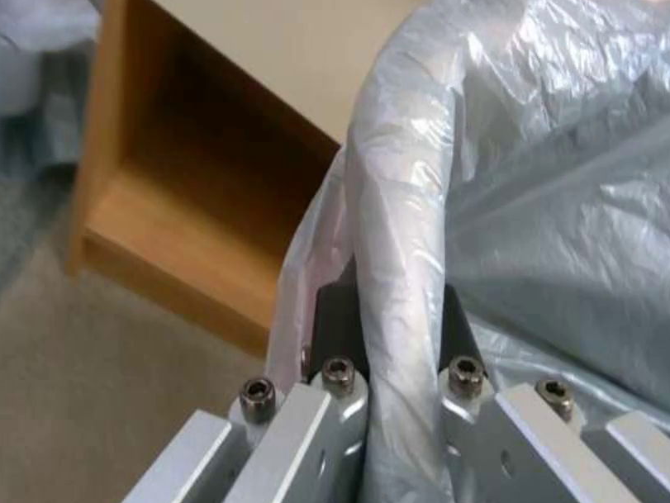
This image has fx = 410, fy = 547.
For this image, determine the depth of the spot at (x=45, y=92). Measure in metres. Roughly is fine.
0.42 meters

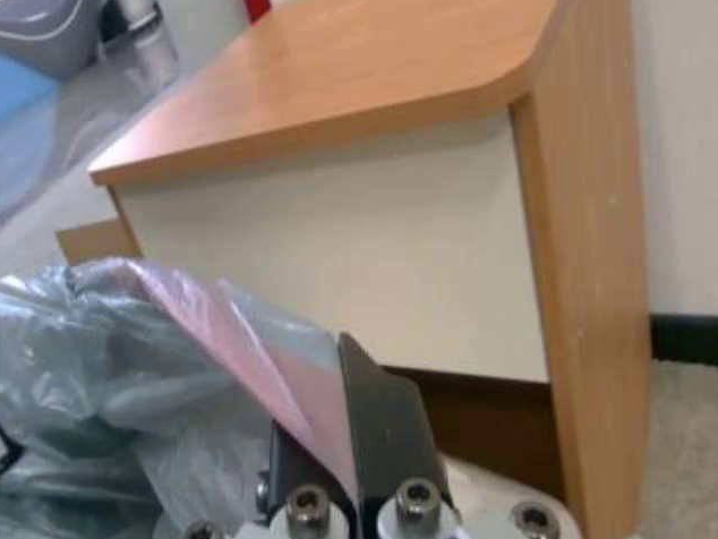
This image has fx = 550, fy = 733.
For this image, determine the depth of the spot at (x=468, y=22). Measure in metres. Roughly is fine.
0.38 meters

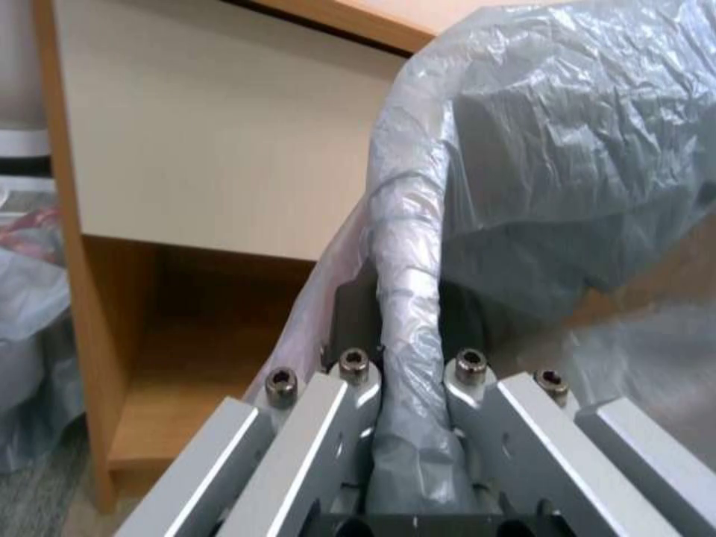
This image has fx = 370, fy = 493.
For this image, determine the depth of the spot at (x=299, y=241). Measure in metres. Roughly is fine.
0.32 meters

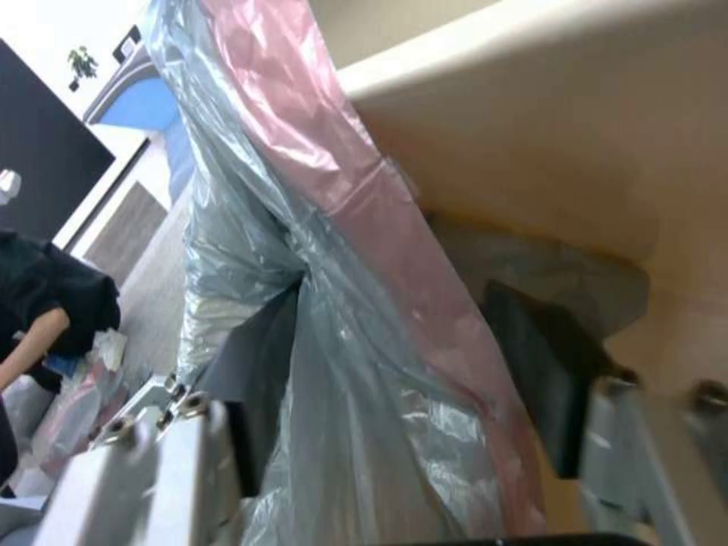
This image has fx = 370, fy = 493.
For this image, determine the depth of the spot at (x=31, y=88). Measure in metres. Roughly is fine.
4.06 meters

